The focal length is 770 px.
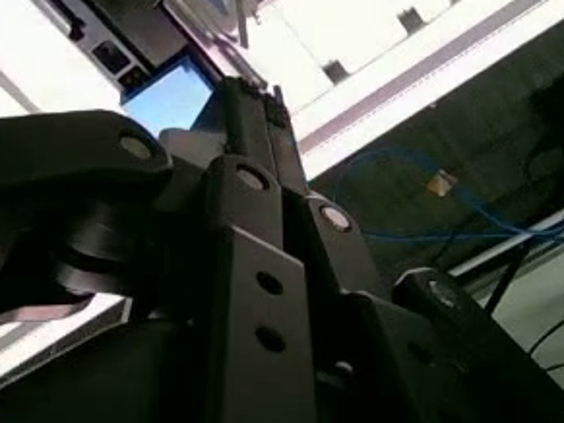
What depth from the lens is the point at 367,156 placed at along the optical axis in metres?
1.354

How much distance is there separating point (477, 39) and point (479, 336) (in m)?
0.263

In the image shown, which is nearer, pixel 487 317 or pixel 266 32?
pixel 487 317

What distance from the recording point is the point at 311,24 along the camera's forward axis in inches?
13.35

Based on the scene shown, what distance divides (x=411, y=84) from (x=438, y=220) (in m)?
1.115

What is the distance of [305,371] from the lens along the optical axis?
0.085m

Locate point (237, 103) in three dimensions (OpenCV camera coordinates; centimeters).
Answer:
(-0.9, -2.0, 14.4)

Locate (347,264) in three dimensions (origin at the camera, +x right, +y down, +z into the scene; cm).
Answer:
(0.9, 0.8, 11.4)

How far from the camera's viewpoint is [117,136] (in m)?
0.111

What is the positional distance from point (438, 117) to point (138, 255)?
49.34 inches

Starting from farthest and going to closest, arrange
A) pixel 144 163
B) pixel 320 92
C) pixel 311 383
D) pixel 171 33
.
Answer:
pixel 320 92, pixel 171 33, pixel 144 163, pixel 311 383

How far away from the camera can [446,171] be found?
1.388 m

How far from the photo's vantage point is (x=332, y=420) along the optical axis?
0.088 meters

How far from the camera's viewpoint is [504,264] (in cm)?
132.6

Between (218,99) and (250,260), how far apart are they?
0.059m

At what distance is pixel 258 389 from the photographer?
0.078 meters

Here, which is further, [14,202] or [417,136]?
[417,136]

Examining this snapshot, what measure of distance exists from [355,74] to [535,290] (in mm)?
1134

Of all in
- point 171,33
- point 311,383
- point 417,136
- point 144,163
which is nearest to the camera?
point 311,383

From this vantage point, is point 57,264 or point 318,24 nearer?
point 57,264

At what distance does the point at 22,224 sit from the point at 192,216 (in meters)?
0.025

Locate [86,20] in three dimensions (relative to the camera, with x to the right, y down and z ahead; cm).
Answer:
(-4.4, -4.3, 16.6)

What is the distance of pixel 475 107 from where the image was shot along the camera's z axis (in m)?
1.318
